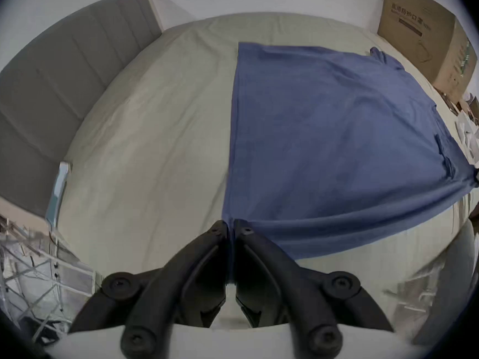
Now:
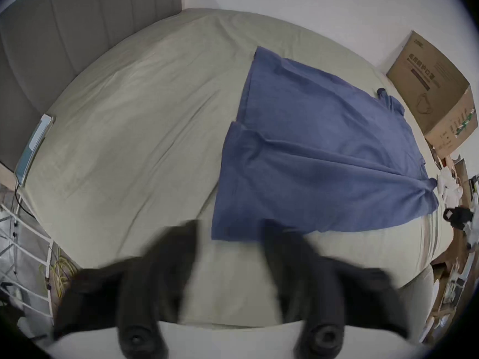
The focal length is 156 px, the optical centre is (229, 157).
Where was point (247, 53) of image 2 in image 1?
[231, 55]
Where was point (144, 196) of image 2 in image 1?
[159, 213]
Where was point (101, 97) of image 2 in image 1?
[108, 136]
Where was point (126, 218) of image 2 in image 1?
[148, 235]
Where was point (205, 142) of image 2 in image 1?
[204, 151]
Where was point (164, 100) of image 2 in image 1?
[162, 124]
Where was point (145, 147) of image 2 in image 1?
[154, 169]
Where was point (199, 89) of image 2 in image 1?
[191, 104]
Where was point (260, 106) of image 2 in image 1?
[250, 102]
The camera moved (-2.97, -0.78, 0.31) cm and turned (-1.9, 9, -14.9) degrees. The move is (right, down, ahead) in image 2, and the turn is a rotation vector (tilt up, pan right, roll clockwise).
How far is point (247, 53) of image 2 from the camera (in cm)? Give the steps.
In image 1: (231, 55)
Lens distortion: too large to triangulate
Depth by eye: about 32.2 cm
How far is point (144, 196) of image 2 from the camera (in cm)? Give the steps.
In image 1: (159, 213)
Lens distortion: too large to triangulate
Depth by eye: about 15.0 cm
